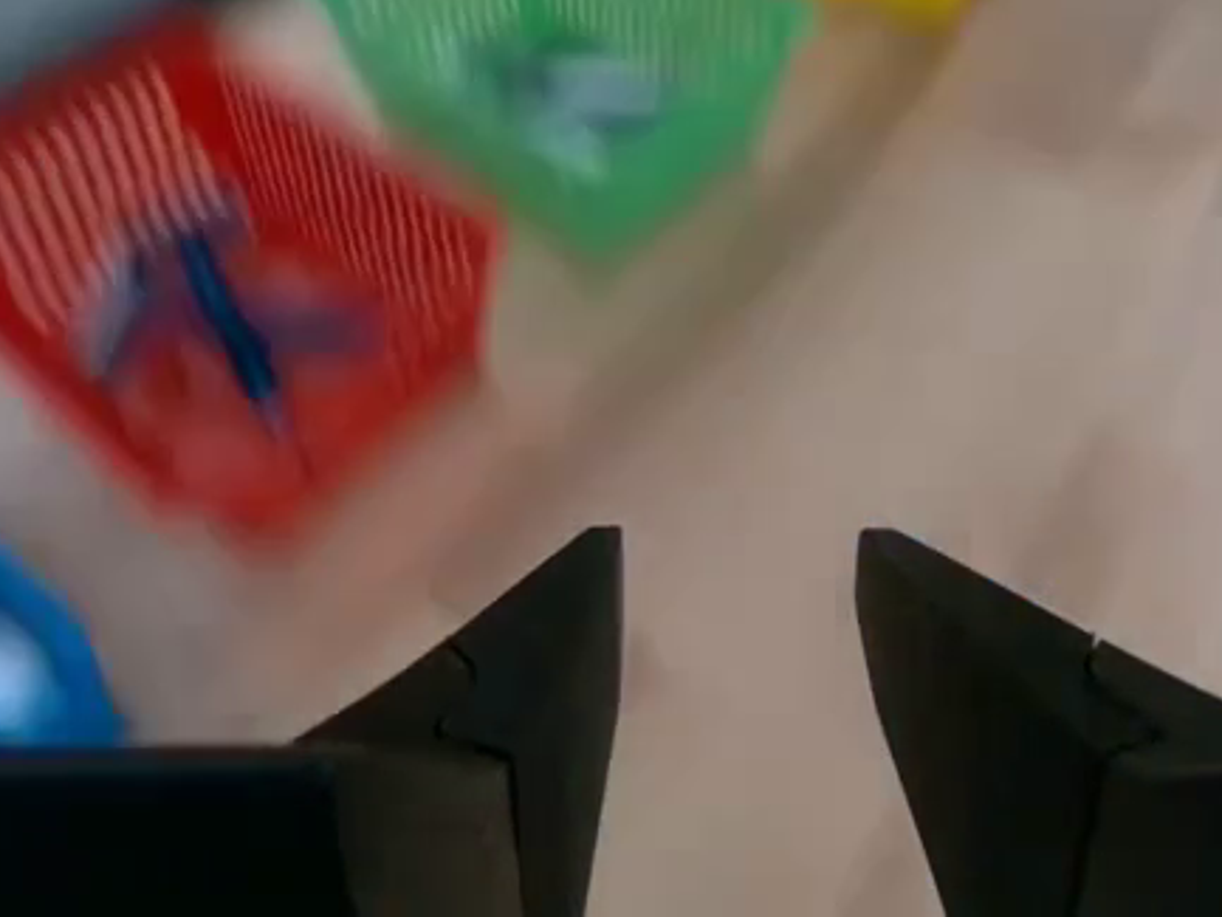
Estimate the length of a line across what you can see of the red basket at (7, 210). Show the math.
Physical span ≈ 15.5 cm
Opposite edges: (25, 87), (394, 429)
Span in the image = √((394 - 25)² + (429 - 87)²) = 503 px
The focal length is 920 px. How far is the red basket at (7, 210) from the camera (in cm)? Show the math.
Distance from the camera = focal length · physical span / span in the image = 920 · 15.5 / 503 = 28.3 cm
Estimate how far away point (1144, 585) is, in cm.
25.6
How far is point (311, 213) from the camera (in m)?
0.31
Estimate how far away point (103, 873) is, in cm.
3.6
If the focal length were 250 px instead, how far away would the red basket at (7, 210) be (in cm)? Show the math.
Distance from the camera = focal length · physical span / span in the image = 250 · 15.5 / 503 = 7.7 cm
